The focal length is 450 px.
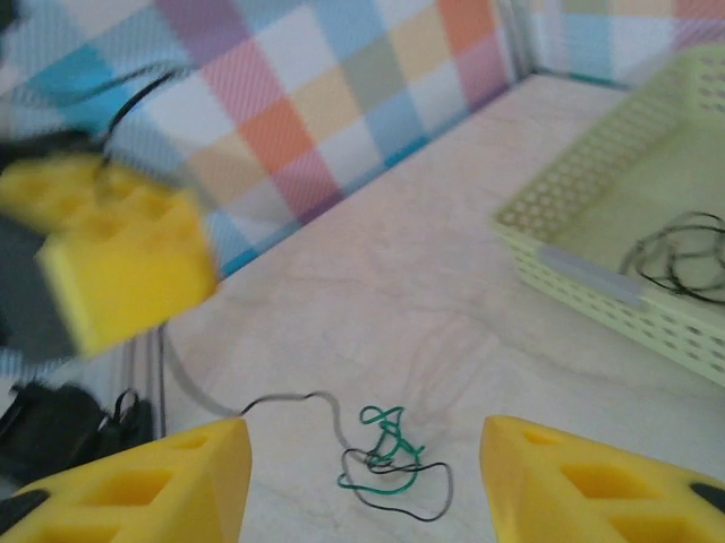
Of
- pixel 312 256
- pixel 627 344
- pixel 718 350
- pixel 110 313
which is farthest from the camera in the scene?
pixel 312 256

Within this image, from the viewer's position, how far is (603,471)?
7.0 cm

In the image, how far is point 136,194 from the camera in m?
0.137

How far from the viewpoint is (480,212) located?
0.528 meters

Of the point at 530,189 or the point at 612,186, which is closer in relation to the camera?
the point at 530,189

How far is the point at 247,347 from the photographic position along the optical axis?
0.541m

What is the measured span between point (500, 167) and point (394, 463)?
39.0 centimetres

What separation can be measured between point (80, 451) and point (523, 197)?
0.460 metres

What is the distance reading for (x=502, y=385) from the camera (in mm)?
365

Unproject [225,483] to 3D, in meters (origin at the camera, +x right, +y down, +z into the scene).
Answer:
(-0.024, 0.038, 0.080)

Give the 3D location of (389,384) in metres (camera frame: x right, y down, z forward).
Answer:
(0.030, 0.103, 0.415)

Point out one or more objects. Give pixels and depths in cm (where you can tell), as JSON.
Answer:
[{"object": "black coil", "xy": [663, 266], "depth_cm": 37.1}, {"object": "thin dark strand", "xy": [297, 398]}]

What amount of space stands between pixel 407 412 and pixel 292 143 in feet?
1.489

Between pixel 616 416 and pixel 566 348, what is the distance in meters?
0.065

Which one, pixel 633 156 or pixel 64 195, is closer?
pixel 64 195

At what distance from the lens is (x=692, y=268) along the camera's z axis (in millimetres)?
358

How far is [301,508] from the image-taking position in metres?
0.365

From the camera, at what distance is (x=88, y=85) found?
0.546m
